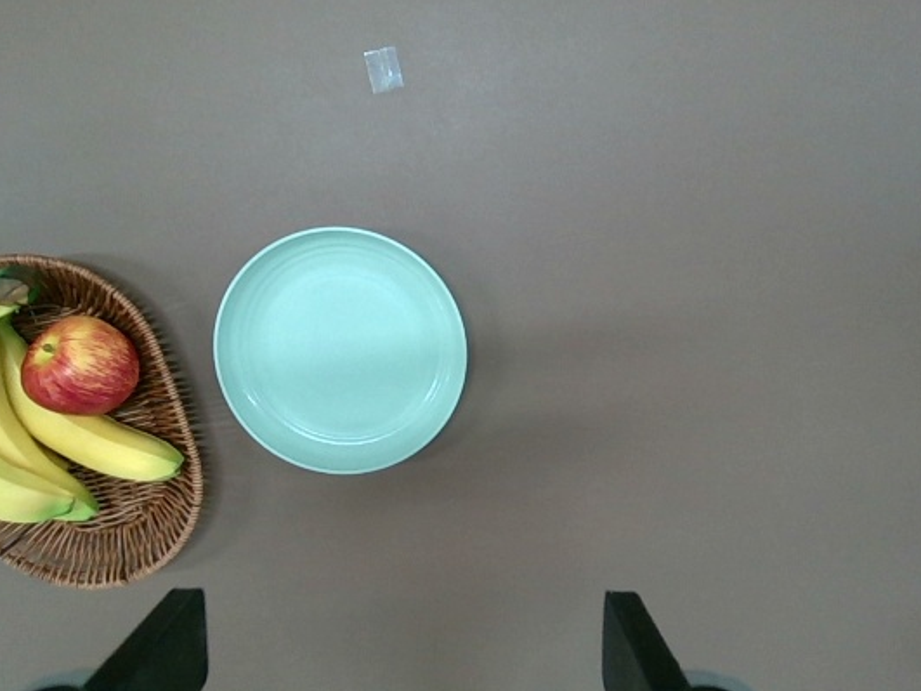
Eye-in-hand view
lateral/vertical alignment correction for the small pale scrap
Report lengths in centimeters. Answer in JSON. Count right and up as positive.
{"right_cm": -4.0, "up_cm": 24.2}
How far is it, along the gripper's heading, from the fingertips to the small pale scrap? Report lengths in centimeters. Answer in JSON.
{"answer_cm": 36.3}
